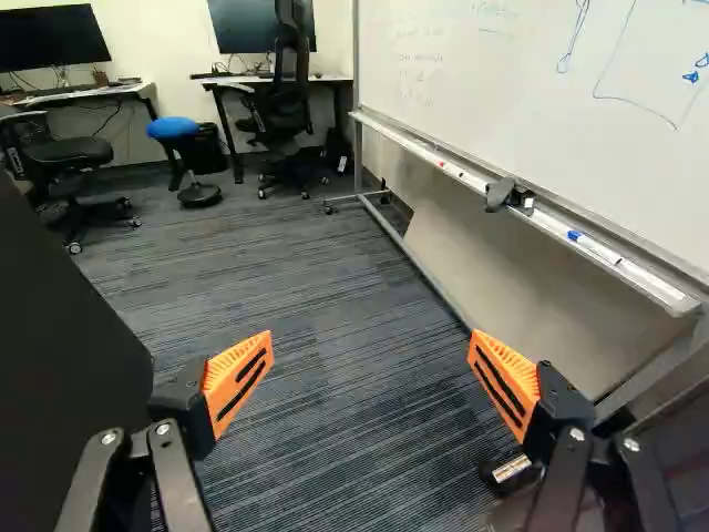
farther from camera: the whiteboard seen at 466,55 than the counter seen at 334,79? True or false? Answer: False.
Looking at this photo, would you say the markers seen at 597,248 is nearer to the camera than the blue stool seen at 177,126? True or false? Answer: True.
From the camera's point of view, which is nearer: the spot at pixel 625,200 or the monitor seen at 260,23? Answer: The spot at pixel 625,200.
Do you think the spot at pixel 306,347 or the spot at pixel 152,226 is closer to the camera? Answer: The spot at pixel 306,347.
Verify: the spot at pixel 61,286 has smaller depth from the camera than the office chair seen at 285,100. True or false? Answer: True.
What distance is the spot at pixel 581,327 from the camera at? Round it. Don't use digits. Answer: Eighty centimetres.
